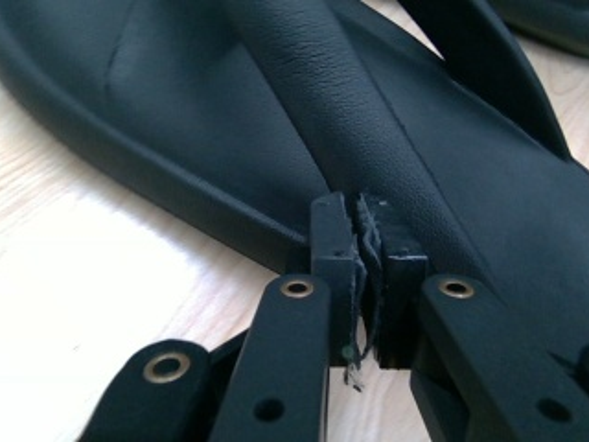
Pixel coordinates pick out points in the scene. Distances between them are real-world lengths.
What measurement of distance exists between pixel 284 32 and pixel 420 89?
0.340 ft

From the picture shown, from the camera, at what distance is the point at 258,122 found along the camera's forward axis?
14.3cm

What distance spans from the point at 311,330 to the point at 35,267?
95 millimetres

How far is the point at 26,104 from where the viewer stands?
0.128 m

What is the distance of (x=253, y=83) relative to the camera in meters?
0.151

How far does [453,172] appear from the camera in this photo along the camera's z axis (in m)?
0.167

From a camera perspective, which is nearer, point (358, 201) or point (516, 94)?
point (358, 201)

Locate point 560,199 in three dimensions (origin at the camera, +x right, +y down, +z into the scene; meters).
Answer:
(0.119, -0.009, 0.172)

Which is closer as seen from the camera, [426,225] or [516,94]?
[426,225]

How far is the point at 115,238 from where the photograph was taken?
0.126m

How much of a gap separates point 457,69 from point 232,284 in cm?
14.3

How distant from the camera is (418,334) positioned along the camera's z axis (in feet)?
0.263

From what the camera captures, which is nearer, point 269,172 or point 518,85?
point 269,172

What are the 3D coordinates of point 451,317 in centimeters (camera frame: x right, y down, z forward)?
(2.6, 1.6, 6.4)

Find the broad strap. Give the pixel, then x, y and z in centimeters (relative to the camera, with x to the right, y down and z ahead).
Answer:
(335, 83), at (1.0, -3.4, 9.8)

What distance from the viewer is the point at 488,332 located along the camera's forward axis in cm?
6.1

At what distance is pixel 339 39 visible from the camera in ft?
0.320

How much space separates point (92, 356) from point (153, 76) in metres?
0.090
